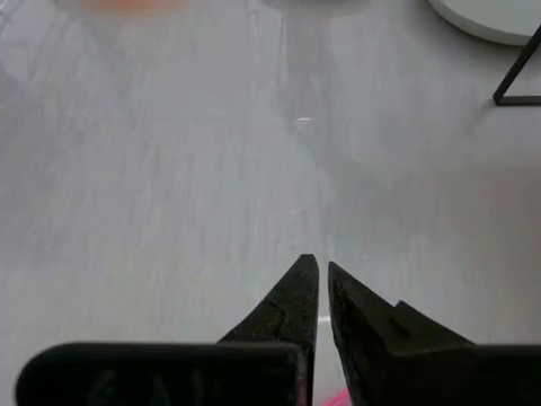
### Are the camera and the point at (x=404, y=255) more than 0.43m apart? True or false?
False.

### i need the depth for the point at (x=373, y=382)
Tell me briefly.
Around 0.064m.

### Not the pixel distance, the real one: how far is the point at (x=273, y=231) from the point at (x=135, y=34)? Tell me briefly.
About 0.267m, straight-line.

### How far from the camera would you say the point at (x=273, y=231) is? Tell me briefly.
0.278m, roughly.

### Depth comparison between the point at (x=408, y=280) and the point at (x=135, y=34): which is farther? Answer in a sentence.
The point at (x=135, y=34) is further.

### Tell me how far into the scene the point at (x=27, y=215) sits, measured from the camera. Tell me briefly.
Looks like 0.284m.

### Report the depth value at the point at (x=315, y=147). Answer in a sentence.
It's about 0.317m away.

